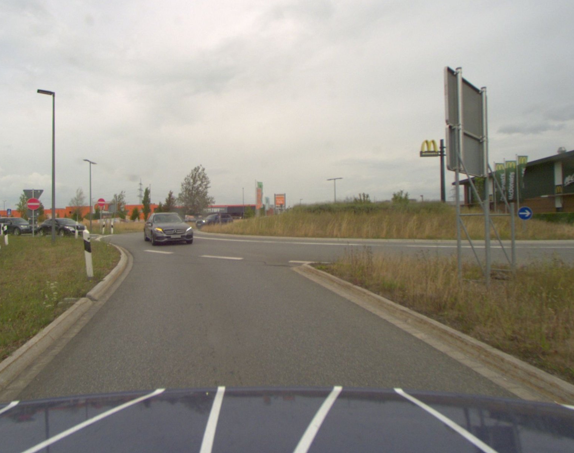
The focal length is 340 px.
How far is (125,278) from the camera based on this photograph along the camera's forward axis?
317 inches

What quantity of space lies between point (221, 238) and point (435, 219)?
1238 centimetres

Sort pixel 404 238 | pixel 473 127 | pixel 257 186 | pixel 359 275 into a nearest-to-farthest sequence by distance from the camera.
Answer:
pixel 473 127
pixel 359 275
pixel 404 238
pixel 257 186

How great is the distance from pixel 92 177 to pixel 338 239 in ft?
87.1

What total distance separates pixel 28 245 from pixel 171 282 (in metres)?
11.3

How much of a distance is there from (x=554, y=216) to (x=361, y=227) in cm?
3787

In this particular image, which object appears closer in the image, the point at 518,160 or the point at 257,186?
the point at 518,160

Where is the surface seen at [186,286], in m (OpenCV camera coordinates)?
(-2.26, 1.31, 7.34)

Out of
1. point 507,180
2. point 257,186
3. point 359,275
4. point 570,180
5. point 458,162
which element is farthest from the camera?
point 257,186

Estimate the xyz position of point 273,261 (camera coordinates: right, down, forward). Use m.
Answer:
(-0.54, 1.08, 10.63)

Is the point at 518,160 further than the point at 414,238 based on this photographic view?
Yes

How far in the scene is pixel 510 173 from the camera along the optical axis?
59.3 metres

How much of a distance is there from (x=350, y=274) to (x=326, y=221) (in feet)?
45.9

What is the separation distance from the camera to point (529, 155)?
185ft

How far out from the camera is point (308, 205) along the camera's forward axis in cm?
2729

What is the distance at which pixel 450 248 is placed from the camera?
1448 centimetres

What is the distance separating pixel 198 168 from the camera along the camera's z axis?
59.7 metres

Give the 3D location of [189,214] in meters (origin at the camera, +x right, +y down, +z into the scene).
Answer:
(-17.57, -2.01, 58.46)

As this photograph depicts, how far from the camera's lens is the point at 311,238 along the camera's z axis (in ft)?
57.6

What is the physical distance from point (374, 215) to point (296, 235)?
547 centimetres

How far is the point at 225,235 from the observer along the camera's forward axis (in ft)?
66.9

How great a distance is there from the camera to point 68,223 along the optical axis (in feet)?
75.5
